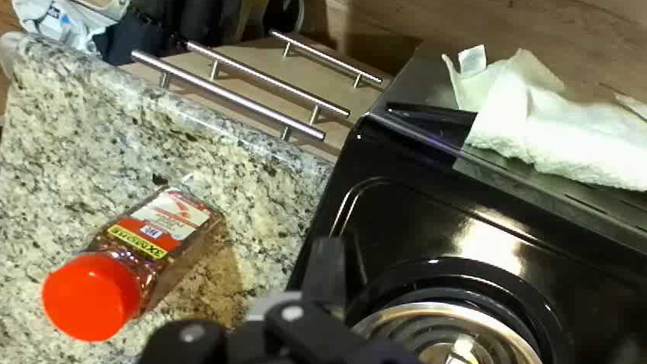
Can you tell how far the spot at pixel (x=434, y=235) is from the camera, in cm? 41.1 centimetres
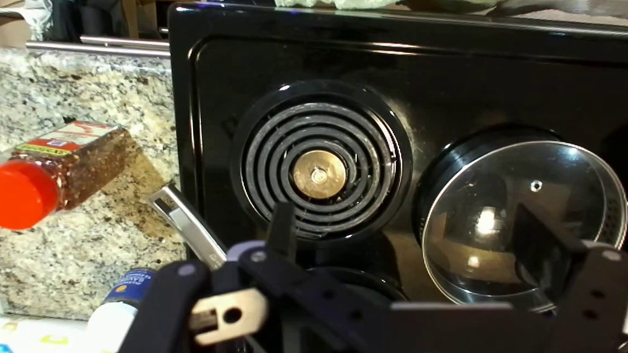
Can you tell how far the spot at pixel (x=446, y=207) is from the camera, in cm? 44.3 centimetres
